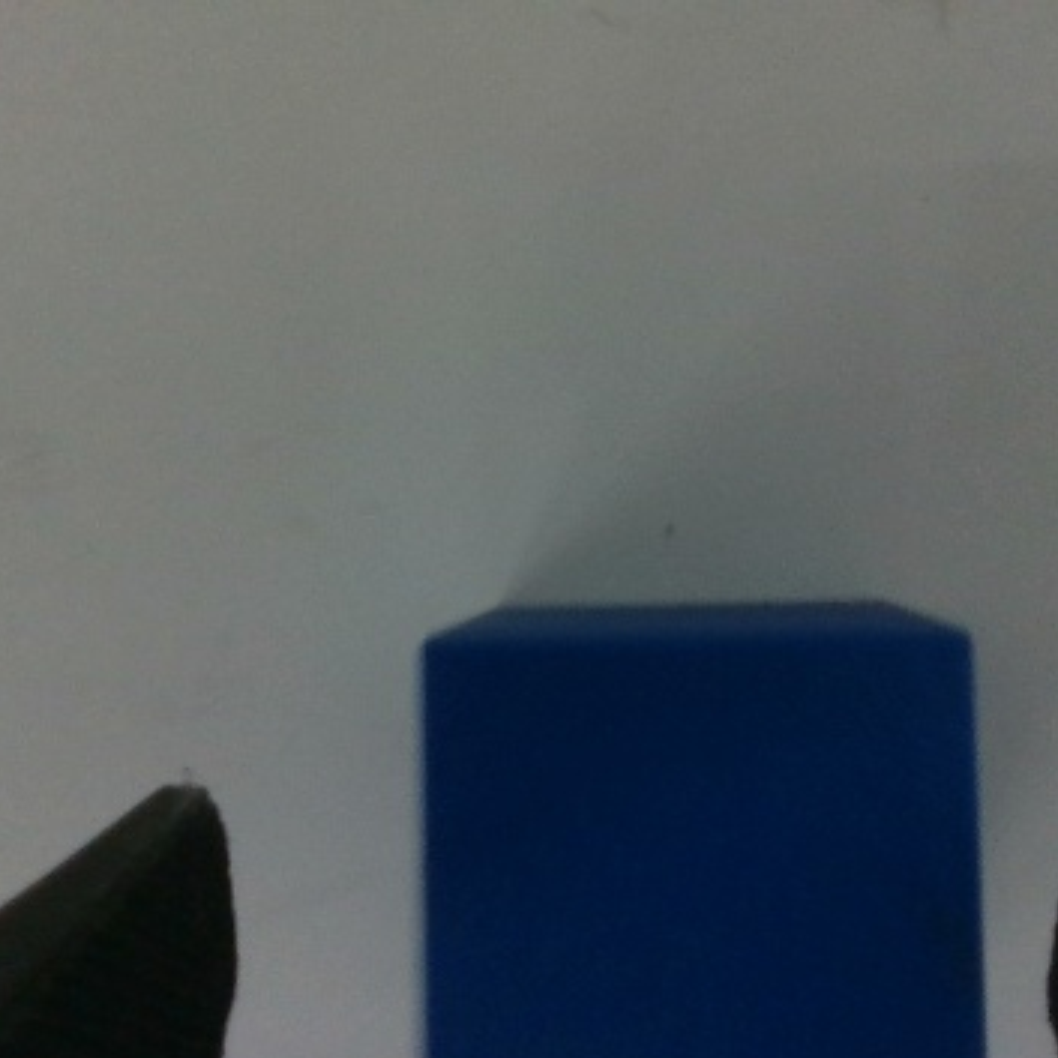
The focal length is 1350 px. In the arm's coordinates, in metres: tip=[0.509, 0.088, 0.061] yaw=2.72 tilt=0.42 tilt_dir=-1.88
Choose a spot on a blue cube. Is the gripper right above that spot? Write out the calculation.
Blue cube: at (702, 798)
Spot straight below the gripper: (630, 903)
Gap right in the picture ~ 0.007 m
Gap up in the picture ~ 0.010 m
Picture right, in the arm's axes = (cos(yaw), sin(yaw)) = (cos(2.72), sin(2.72)) = (-0.912, 0.409)
Picture up, in the arm's axes = (-sin(yaw), cos(yaw)) = (-0.409, -0.912)
Move = gap right * picture right + gap up * picture up = 0.007 * (-0.912, 0.409) + 0.010 * (-0.409, -0.912) = (-0.010, -0.006) m
Target = tip + move = (0.509, 0.088) + (-0.010, -0.006) = (0.499, 0.082) m
Length of the move = sqrt((-0.010)**2 + (-0.006)**2) = 0.012 m
Lined up (within 0.02 m)? 0.012 < 0.02, so yes
